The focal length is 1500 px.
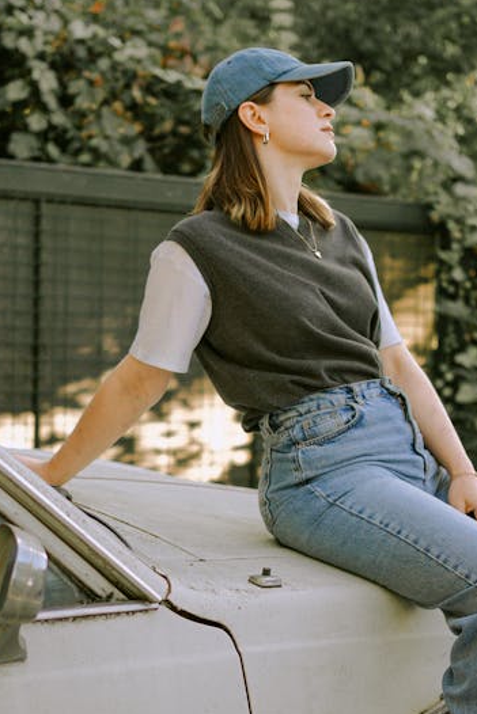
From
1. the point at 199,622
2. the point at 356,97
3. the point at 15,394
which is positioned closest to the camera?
the point at 199,622

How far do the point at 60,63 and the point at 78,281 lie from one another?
144cm

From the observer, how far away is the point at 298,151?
10.9 feet

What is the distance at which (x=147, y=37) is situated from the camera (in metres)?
8.04

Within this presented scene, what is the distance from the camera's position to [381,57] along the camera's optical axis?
1266 centimetres

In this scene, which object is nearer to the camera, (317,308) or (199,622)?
(199,622)

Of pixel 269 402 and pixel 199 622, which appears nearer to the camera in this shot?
pixel 199 622

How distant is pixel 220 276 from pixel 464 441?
14.4 feet

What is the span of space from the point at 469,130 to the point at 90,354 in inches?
272

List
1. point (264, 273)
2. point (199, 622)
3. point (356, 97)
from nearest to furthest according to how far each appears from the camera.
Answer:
point (199, 622), point (264, 273), point (356, 97)

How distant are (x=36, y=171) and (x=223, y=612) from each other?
437 cm

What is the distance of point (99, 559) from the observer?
7.85 feet

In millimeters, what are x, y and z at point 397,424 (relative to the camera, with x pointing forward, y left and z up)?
(3161, -337, -142)

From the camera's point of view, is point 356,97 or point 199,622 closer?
point 199,622

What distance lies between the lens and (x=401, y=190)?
819cm

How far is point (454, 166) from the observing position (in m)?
7.94

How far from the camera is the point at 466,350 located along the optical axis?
762 centimetres

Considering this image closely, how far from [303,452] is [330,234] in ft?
1.85

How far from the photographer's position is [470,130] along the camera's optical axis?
12939 millimetres

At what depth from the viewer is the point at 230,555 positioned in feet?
9.39

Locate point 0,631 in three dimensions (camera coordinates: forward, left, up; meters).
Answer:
(2.16, 0.34, -0.40)

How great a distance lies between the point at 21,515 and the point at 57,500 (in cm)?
10

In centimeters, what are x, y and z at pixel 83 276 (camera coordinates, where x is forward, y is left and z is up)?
(681, 70, 36)
